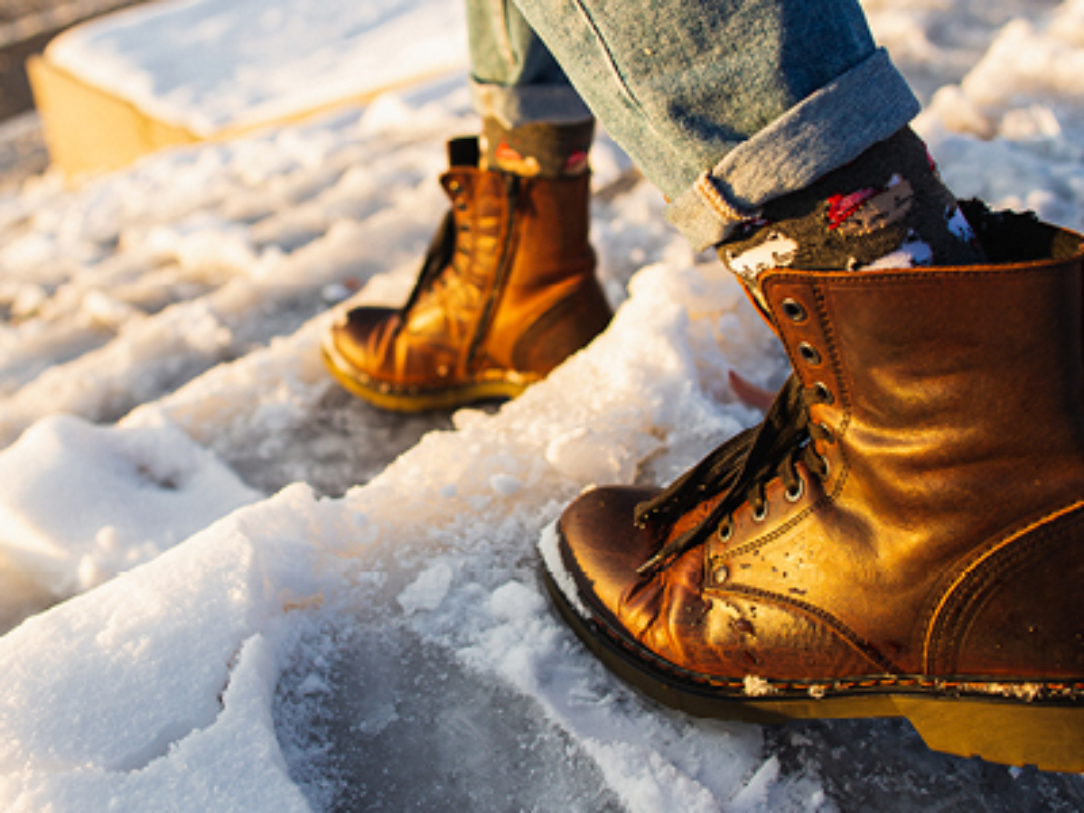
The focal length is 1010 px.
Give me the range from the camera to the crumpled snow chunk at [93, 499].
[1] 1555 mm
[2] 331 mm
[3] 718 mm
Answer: 3
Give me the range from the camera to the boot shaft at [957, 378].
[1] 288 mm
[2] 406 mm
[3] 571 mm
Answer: 2
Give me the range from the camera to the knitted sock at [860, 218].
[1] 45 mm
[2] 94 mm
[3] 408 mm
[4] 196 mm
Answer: 3
